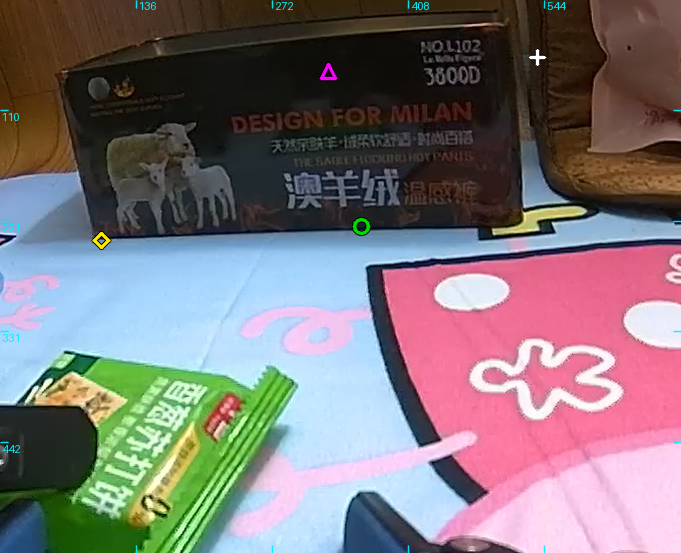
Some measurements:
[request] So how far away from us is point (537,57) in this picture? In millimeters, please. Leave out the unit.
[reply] 431
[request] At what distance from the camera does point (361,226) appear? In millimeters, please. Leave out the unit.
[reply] 322
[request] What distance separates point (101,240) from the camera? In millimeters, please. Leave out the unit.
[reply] 345
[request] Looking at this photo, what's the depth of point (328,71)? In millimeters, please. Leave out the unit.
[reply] 297
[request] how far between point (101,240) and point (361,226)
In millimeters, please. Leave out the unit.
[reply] 124
